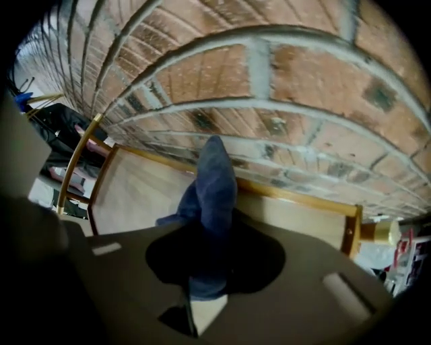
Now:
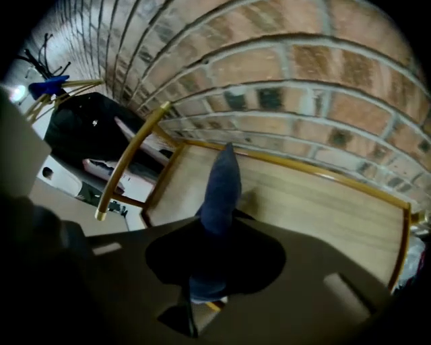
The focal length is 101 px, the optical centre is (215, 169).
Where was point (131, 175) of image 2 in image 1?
[91, 178]
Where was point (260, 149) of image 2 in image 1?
[168, 146]
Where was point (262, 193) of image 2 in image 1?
[136, 185]
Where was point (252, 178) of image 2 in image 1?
[134, 172]
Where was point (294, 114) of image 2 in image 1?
[153, 111]
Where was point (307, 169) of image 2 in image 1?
[163, 161]
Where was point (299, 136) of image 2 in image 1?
[173, 129]
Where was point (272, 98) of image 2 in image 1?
[134, 103]
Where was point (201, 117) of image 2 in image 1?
[121, 123]
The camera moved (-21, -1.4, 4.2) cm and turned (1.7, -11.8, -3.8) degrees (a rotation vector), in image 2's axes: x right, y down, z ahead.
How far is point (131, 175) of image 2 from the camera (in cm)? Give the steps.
Same point in image 1: (91, 178)
Lens distortion: too large to triangulate
Estimated depth ≈ 55.9 cm
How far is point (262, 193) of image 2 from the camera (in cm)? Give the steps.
Same point in image 1: (136, 185)
Lens distortion: too large to triangulate
Estimated depth ≈ 16.7 cm
